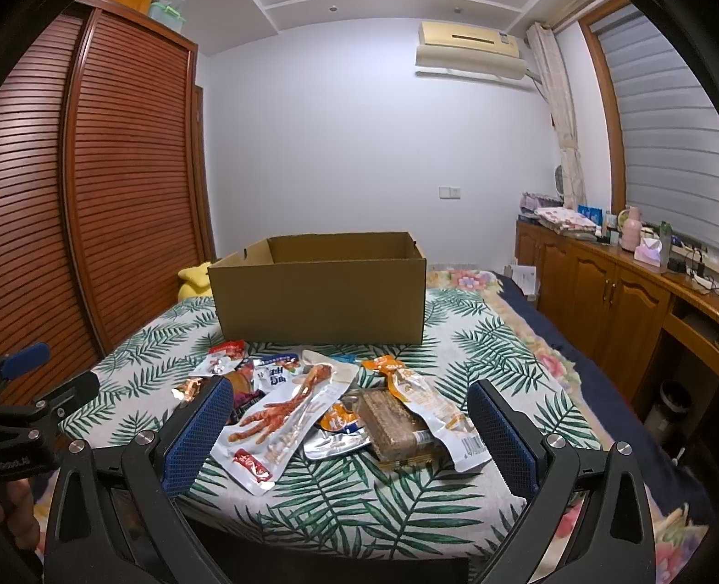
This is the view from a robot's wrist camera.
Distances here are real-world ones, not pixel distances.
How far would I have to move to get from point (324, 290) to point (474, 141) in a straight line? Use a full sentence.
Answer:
Measured point to point, point (324, 290) and point (474, 141) are 209cm apart.
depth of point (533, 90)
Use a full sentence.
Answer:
The camera depth at point (533, 90) is 158cm.
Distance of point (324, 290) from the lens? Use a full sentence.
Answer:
The camera's distance to point (324, 290) comes out to 37cm.
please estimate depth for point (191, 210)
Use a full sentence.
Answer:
Looking through the camera, point (191, 210) is about 114cm away.
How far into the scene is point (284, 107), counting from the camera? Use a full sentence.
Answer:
Relative to the camera, point (284, 107) sits at a depth of 181cm.
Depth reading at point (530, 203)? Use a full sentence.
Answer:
The camera is separated from point (530, 203) by 180cm.
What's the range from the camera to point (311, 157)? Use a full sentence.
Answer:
The depth of point (311, 157) is 196cm.
